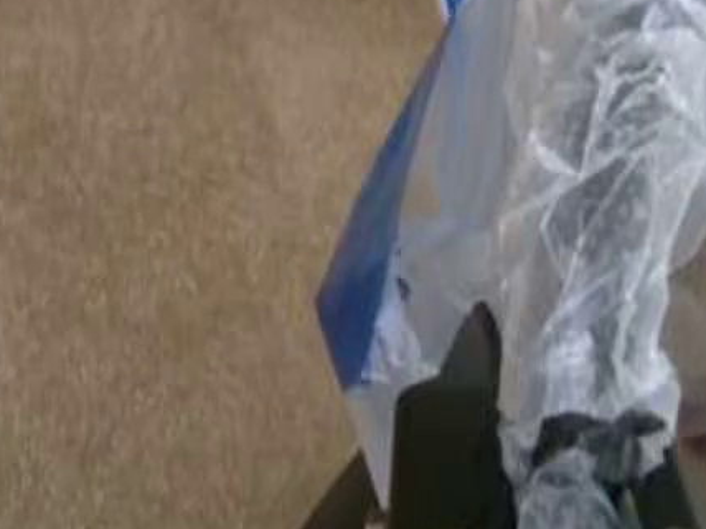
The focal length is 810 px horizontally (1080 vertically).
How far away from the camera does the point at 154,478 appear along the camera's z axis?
0.432m

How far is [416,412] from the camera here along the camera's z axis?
117mm

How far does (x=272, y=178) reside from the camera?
54.8 cm

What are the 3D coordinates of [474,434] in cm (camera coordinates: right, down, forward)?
(1.7, 1.8, 11.1)

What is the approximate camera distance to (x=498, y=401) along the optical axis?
0.369 feet

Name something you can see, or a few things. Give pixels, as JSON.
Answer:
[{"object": "clear bag", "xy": [597, 256]}]

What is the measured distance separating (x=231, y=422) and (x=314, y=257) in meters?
0.108

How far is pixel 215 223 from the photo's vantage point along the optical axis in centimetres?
51.6

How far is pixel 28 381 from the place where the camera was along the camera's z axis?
434 millimetres

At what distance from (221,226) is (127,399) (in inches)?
4.30

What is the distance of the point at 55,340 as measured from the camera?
1.475 ft

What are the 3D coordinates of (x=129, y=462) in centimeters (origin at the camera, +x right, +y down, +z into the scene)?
(-11.6, 7.9, 43.2)

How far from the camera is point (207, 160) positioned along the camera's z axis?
536mm

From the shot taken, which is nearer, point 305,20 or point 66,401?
point 66,401

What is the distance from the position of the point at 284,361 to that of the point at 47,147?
168 millimetres

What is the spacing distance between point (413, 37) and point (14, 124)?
1.001 feet
